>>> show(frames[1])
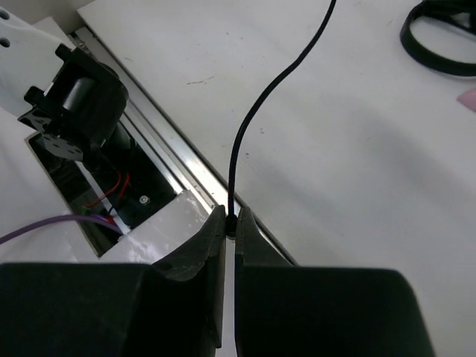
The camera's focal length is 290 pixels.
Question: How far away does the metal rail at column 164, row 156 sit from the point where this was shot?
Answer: 39.0 cm

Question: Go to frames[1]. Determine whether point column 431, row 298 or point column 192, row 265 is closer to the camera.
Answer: Point column 192, row 265

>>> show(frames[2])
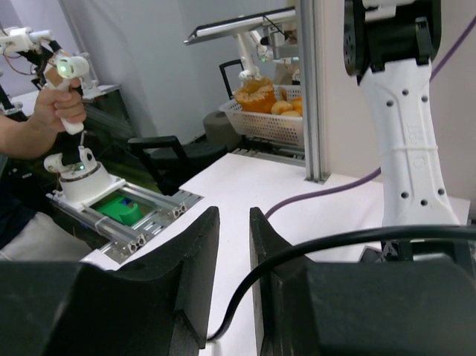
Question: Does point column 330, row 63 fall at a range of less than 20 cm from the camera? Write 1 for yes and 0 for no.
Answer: 0

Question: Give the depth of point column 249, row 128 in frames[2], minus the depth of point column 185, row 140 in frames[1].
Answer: 55.8 cm

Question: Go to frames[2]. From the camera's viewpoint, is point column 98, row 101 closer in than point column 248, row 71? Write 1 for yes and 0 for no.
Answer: 0

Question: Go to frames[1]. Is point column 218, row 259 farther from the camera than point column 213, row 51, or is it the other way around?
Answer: Point column 213, row 51

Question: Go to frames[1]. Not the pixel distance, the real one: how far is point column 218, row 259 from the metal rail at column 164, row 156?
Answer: 32.4 cm

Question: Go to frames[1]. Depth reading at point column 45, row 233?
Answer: 34.4 cm

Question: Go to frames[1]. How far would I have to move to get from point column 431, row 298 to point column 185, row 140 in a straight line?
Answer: 34.7 cm

